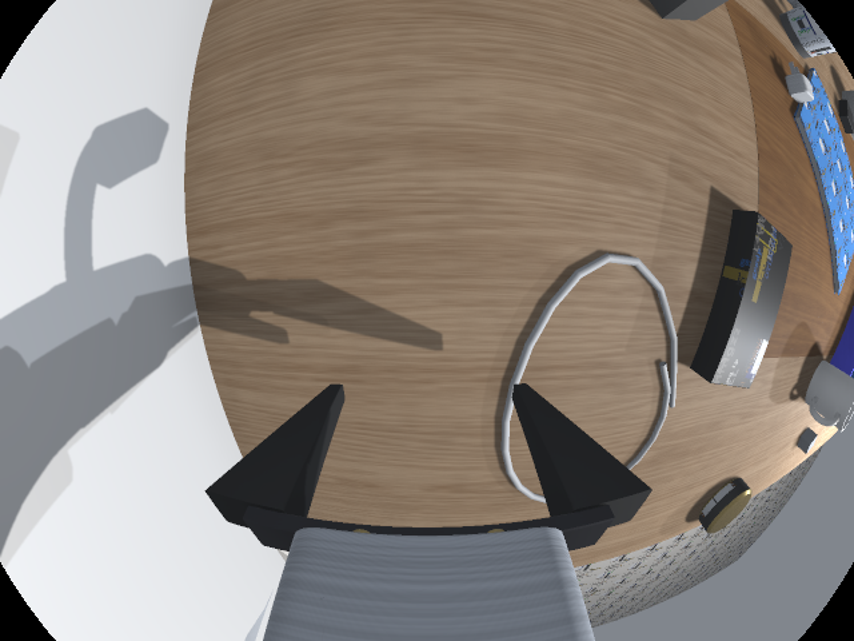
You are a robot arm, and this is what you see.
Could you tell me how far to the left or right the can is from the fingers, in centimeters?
It comes to 37.3 centimeters to the right.
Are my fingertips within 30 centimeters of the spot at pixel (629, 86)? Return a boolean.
True
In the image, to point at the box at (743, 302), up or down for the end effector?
The gripper should go up.
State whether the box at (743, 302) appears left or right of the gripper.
Right for the box at (743, 302).
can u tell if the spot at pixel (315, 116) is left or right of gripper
Easy: left.
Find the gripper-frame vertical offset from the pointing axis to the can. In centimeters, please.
Offset is 20.7 centimeters down.
